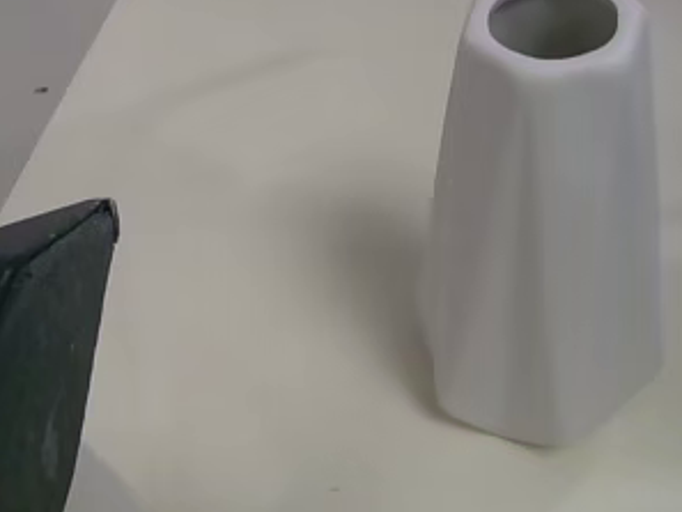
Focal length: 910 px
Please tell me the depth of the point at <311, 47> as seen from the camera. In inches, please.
approx. 17.6 inches
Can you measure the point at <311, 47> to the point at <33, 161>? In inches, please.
approx. 5.7 inches
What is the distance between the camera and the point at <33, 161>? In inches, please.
approx. 16.5 inches
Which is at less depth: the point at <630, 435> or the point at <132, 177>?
the point at <630, 435>
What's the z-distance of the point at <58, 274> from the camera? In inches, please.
approx. 3.3 inches
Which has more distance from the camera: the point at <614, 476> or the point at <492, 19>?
the point at <614, 476>
